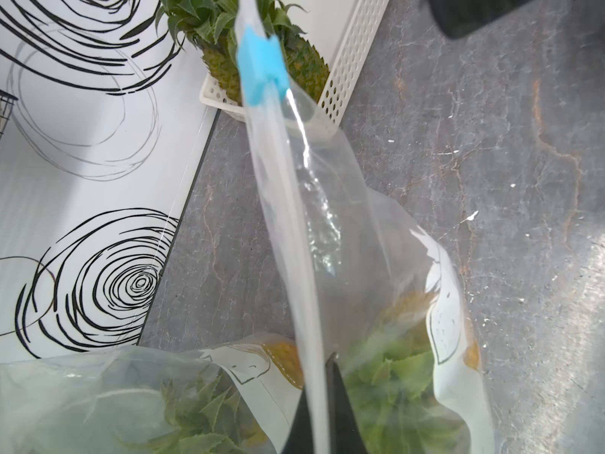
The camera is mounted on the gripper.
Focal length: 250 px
please estimate depth for point x=123, y=66
Reply in plain English. In camera coordinates, point x=123, y=66 has a depth of 0.450m.
How far does the camera sit from point x=366, y=176? Reply in plain English. From where the picture was taken, point x=366, y=176 is about 0.380m away.
What's the range from the camera to point x=382, y=134? Reply in plain English. The distance from the camera to point x=382, y=134 is 0.379m.
Please determine how far apart point x=382, y=134 and point x=579, y=303 are. Reply in plain English. Point x=382, y=134 and point x=579, y=303 sit about 0.300m from each other.
Please tell me the depth of point x=196, y=130 as seen from the camera. Reply in plain English. Point x=196, y=130 sits 0.581m from the camera.
